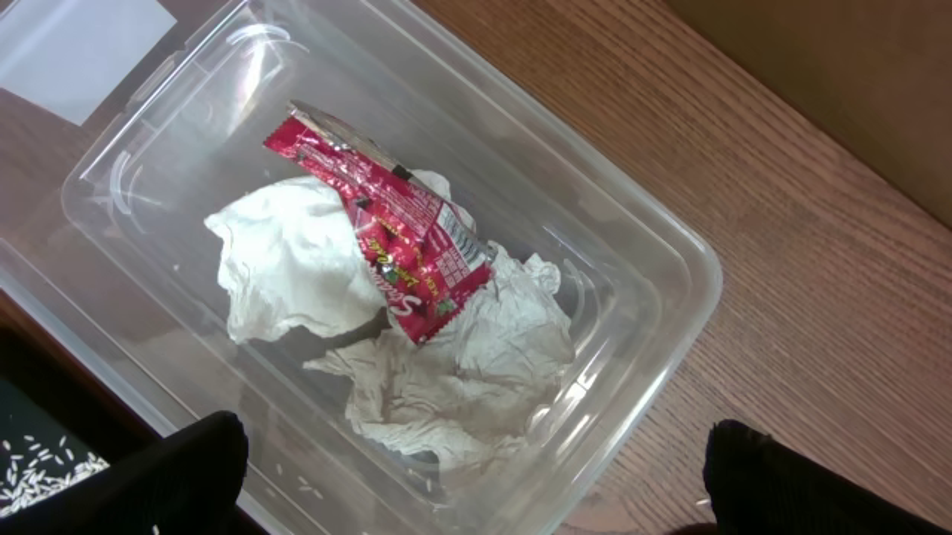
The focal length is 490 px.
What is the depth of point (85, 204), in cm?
28.9
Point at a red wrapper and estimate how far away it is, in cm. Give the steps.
Pixel: (424, 253)
Edges: (309, 108), (460, 309)
Apparent size = √((460 - 309)² + (309 - 108)²) = 251 px
True size ≈ 12.6 cm
Distance = focal length × true size / apparent size = 490 × 12.6 / 251 = 24.6 cm
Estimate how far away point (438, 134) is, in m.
0.294
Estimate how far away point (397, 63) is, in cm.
29.1
